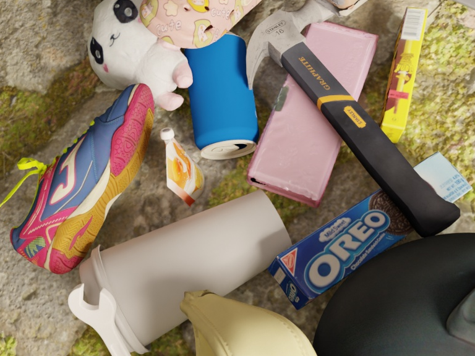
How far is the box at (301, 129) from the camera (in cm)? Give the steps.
Edges: (343, 26), (280, 194)
Physical size across the line of sight ≈ 21.5 cm
Size in the image = √((343 − 280)² + (194 − 26)²) = 179 px
Focal length ≈ 570 px
Distance from the camera = focal length × physical size / size in the image = 570 × 21.5 / 179 = 68.5 cm
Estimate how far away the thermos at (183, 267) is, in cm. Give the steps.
Edges: (95, 304), (259, 191)
Physical size across the line of sight ≈ 22.8 cm
Size in the image = √((259 − 95)² + (304 − 191)²) = 199 px
Distance from the camera = focal length × physical size / size in the image = 570 × 22.8 / 199 = 65.3 cm
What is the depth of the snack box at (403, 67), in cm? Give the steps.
Edges: (417, 8), (391, 141)
Physical size across the line of sight ≈ 16.0 cm
Size in the image = √((417 − 391)² + (141 − 8)²) = 136 px
Distance from the camera = focal length × physical size / size in the image = 570 × 16.0 / 136 = 67.1 cm
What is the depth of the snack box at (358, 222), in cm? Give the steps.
Edges: (281, 288), (456, 168)
Physical size across the line of sight ≈ 22.7 cm
Size in the image = √((456 − 281)² + (288 − 168)²) = 212 px
Distance from the camera = focal length × physical size / size in the image = 570 × 22.7 / 212 = 61.0 cm
